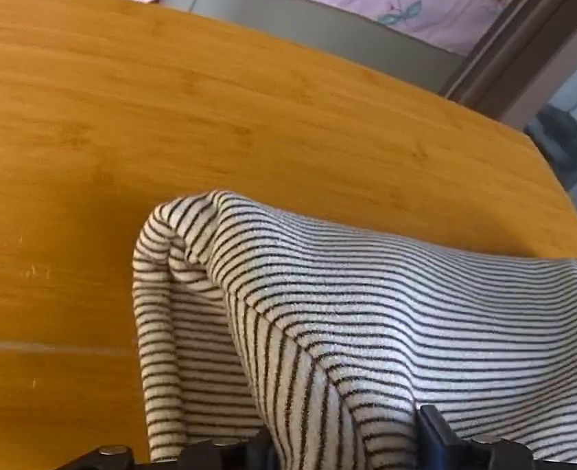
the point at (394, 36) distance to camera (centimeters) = 136
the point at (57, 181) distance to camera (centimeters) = 21
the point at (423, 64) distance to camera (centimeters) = 146
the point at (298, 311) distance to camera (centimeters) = 15
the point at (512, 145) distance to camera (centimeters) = 47
